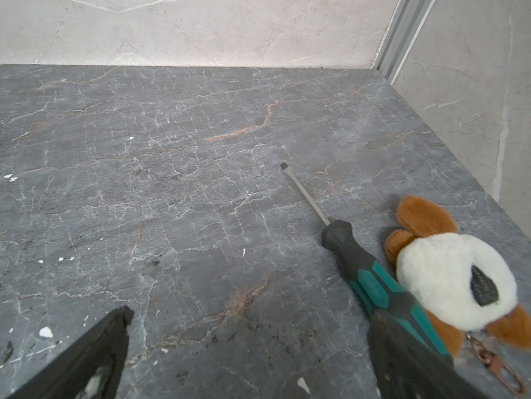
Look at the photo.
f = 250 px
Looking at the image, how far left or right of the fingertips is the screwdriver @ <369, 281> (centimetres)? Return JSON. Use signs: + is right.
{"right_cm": 7.6}
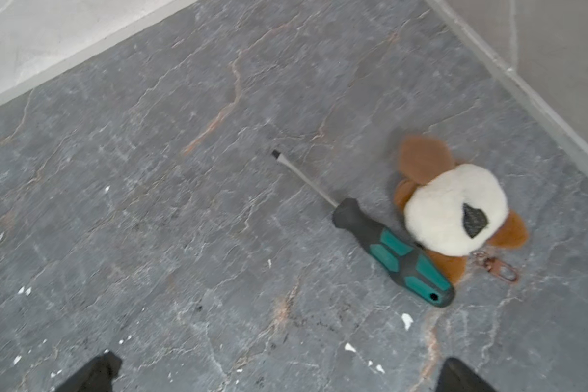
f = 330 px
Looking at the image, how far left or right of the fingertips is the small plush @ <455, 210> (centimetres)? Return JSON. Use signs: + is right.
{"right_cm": 12.3}
